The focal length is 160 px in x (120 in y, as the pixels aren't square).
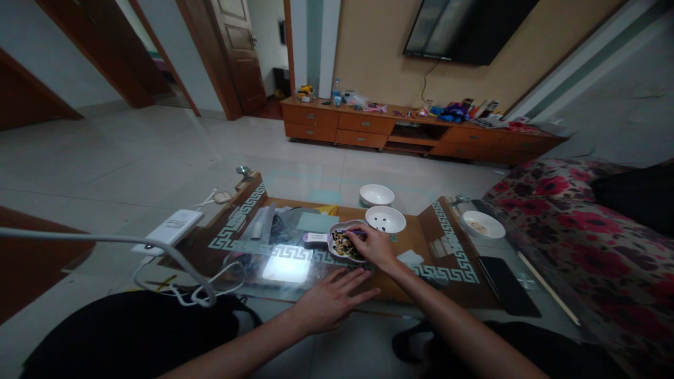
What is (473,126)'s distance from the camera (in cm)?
149.9

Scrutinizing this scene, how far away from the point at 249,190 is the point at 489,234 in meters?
0.92

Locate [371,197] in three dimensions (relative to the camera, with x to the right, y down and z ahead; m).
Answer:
(0.138, 0.034, 0.600)

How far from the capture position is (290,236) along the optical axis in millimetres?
727

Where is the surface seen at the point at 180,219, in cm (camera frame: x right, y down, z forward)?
(-41.3, 10.5, 44.0)

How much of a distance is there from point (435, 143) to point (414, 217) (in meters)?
1.32

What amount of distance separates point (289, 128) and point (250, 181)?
1.23 meters

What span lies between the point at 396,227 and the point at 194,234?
62.6 centimetres

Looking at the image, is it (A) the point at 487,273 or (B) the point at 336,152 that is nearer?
(A) the point at 487,273

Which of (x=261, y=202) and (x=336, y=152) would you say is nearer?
(x=261, y=202)

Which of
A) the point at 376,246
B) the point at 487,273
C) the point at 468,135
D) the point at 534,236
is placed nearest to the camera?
the point at 376,246

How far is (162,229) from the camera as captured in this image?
0.41 metres

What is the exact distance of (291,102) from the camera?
150.5cm

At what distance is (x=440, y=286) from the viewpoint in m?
0.54

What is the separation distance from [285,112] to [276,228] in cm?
147.7

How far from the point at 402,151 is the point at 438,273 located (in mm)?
1680

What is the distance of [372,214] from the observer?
52.2 centimetres

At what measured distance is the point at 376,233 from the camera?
0.37 metres

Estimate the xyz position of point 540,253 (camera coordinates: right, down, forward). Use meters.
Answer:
(1.075, 0.438, 0.853)

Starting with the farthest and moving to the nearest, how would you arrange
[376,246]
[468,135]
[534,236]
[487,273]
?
[468,135] → [534,236] → [487,273] → [376,246]

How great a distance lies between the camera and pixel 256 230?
0.79 metres

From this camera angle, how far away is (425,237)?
0.88 meters
